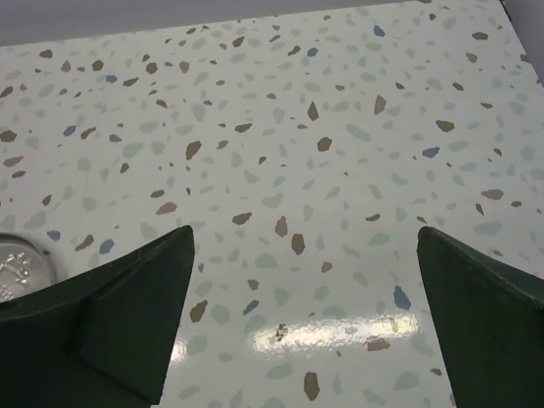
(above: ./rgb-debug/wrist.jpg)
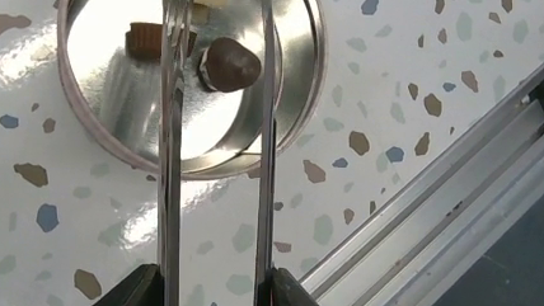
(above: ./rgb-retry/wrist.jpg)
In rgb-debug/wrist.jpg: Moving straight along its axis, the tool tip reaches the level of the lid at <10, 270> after nine centimetres.
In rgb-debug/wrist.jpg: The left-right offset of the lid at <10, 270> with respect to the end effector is twenty-eight centimetres to the left.
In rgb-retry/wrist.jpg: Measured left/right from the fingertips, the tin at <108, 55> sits seven centimetres to the left.
